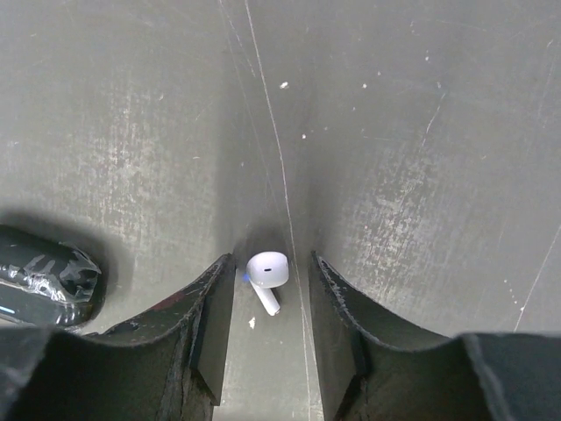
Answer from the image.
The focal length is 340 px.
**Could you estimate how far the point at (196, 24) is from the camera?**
0.124 meters

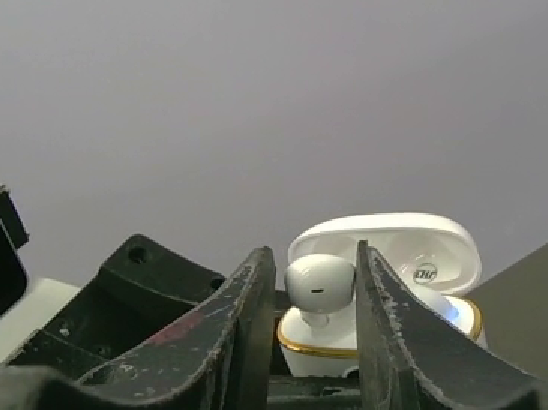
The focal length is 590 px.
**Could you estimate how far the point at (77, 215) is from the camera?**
0.575 meters

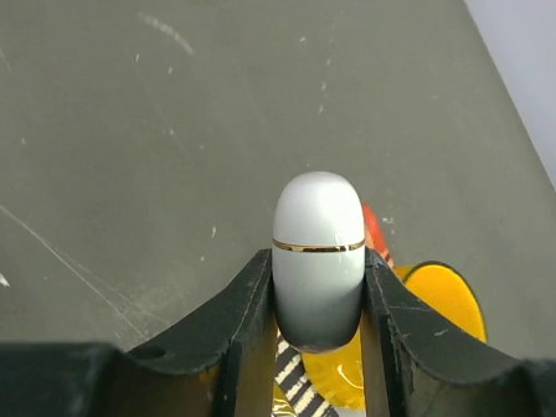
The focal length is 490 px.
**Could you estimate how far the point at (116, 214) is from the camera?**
0.270 meters

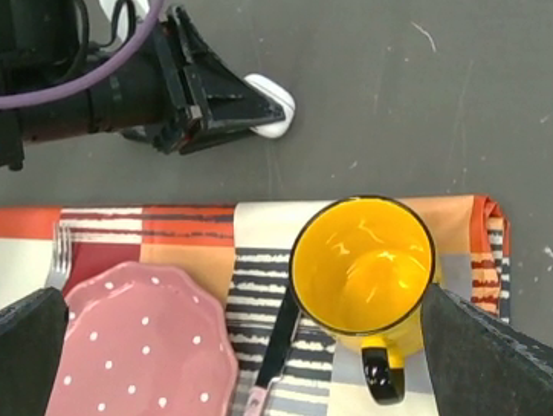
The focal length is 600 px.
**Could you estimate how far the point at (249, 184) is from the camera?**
0.517 meters

